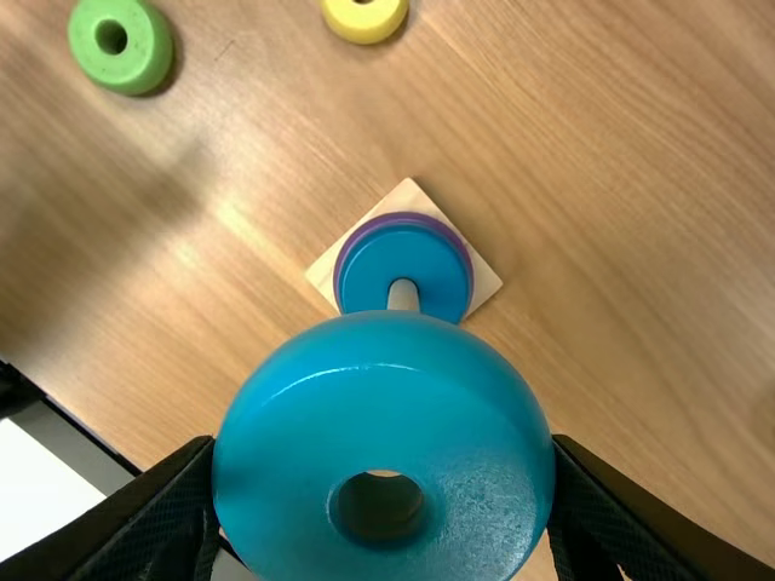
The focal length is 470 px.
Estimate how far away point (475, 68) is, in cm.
26.7
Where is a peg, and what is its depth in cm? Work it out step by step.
Position in the image: (403, 295)
Edge pixels: (389, 293), (418, 295)
Size in pixels = sqrt((418 - 389)**2 + (295 - 293)**2) = 29 px
True size ~ 1.4 cm
Distance from the camera = focal length * true size / size in pixels = 470 * 1.4 / 29 = 22.7 cm
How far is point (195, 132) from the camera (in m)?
0.279
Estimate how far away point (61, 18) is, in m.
0.268
